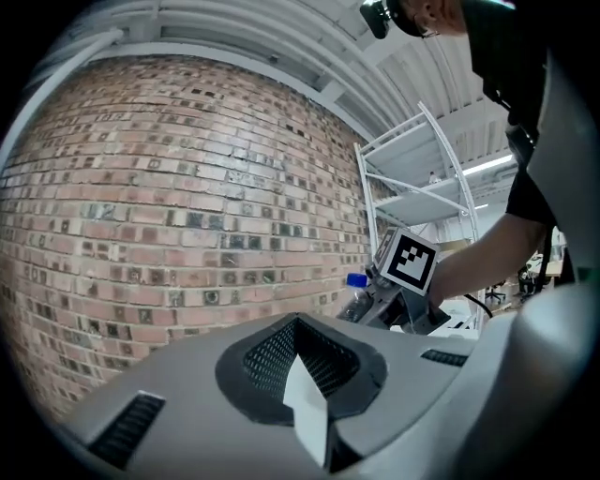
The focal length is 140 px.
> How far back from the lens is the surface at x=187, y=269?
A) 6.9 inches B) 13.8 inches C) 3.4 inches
B
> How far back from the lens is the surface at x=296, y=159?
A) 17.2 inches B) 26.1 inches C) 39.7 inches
B
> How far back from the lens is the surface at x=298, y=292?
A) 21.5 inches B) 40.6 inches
A
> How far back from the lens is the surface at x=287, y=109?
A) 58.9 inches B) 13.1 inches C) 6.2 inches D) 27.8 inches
D
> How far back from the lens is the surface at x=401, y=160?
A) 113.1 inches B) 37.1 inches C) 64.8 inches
B
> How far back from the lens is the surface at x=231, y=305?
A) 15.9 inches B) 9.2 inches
A
